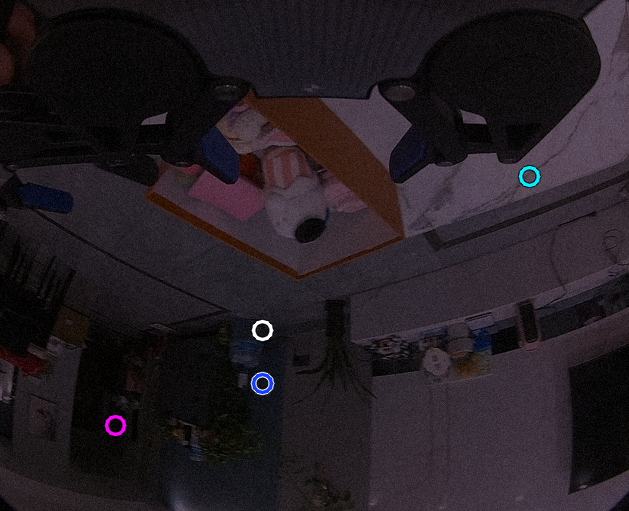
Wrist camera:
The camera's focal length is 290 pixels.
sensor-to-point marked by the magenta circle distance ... 3.88 meters
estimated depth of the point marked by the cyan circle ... 0.40 meters
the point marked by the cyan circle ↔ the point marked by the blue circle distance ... 2.41 meters
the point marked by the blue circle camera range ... 2.28 meters
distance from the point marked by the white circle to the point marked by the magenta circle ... 4.62 meters
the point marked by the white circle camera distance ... 2.29 meters
